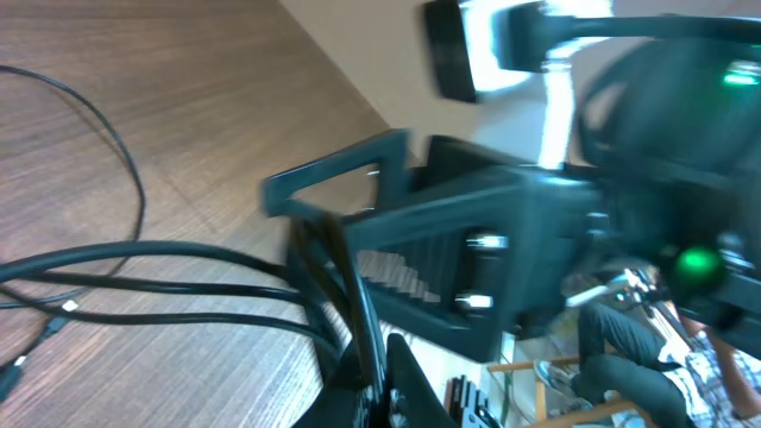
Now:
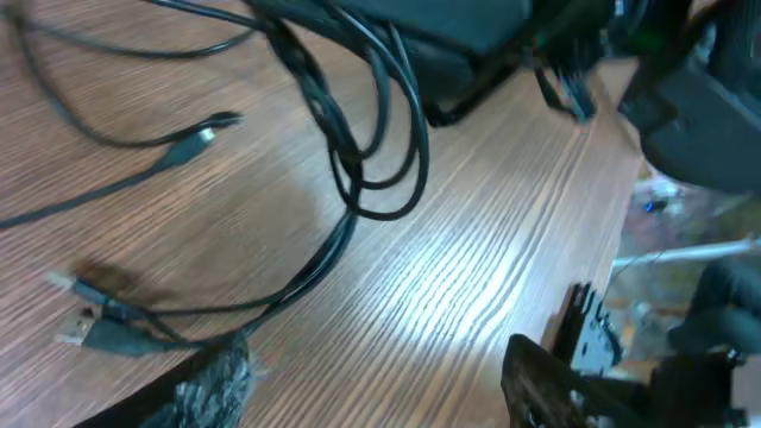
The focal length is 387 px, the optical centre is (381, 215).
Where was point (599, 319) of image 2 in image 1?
[478, 409]
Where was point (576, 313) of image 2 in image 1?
[456, 407]
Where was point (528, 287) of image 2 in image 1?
hidden
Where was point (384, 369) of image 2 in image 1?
out of view
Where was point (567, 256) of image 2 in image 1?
[441, 354]
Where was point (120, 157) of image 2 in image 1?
out of view
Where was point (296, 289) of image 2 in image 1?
out of view
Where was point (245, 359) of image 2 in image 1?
on the gripper
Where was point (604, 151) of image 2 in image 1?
hidden
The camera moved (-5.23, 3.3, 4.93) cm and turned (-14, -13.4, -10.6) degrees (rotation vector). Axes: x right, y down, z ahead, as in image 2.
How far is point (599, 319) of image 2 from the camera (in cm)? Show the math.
Same point in image 1: (478, 409)
Lens distortion: small
Corrected for the turn = (478, 409) rotated by (14, 13.4, 10.6) degrees = (538, 334)
Parallax in x = 538 - 599 = -61 px
Pixels from centre = 538 - 381 = 157 px
Depth = (focal length * move right - pixels from centre * move ahead) / parallax = (387 * (-5.23) - 157 * 4.93) / (-61) = (-2024.01 - 774.01) / (-61) = -2798.02 / (-61) = 45.9 cm
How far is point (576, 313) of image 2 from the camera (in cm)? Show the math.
Same point in image 1: (456, 407)
Lens distortion: small
Corrected for the turn = (456, 407) rotated by (14, 13.4, 10.6) degrees = (516, 326)
Parallax in x = 516 - 576 = -60 px
Pixels from centre = 516 - 381 = 135 px
Depth = (focal length * move right - pixels from centre * move ahead) / parallax = (387 * (-5.23) - 135 * 4.93) / (-60) = (-2024.01 - 665.55) / (-60) = -2689.56 / (-60) = 44.8 cm
